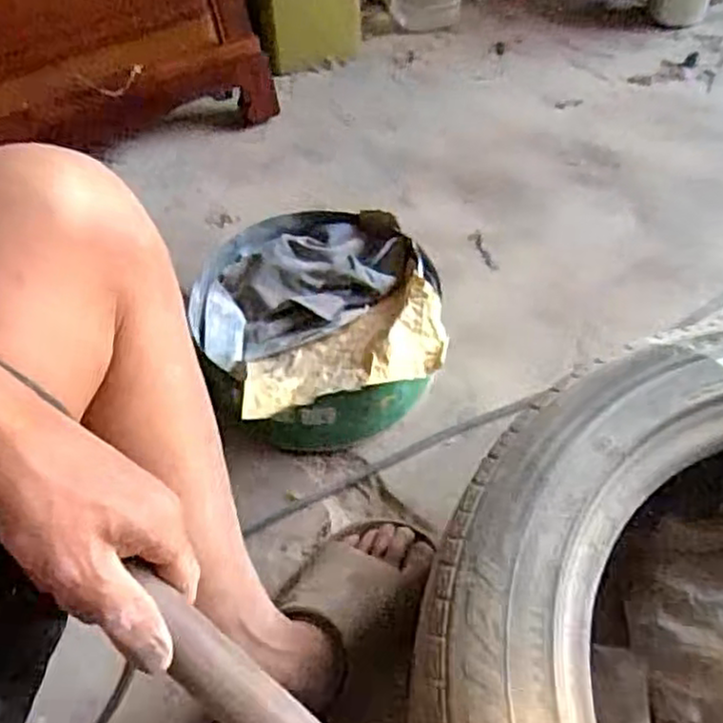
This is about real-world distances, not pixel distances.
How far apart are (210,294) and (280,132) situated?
15.55 inches

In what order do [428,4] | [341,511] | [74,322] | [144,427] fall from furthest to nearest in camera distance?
[428,4], [341,511], [144,427], [74,322]

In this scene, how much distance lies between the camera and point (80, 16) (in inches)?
36.98

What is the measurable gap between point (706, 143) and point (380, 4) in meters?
0.625

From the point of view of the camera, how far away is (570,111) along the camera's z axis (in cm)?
110.2

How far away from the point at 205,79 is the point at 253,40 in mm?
92

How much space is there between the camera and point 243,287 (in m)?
0.804

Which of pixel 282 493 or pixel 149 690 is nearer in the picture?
pixel 149 690

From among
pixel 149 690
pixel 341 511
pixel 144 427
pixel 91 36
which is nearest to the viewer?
pixel 144 427

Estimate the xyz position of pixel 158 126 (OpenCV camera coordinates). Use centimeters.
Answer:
(-31.6, -36.6, 107.1)

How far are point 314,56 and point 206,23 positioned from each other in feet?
0.719

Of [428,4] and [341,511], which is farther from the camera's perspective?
[428,4]

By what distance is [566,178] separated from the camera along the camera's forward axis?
3.252ft

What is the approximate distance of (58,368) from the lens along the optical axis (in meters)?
0.375

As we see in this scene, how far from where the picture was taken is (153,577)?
342 millimetres

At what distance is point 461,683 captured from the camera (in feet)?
1.429

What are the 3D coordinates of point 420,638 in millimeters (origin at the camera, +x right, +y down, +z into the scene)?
(37, 175, 466)

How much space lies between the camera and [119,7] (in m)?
0.949

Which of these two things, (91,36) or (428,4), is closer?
(91,36)

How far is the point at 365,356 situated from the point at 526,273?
1.035 ft

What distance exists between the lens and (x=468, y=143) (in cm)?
105.0

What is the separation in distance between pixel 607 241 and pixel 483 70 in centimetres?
43.1

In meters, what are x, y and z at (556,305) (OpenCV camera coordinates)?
(0.231, -0.069, 0.867)
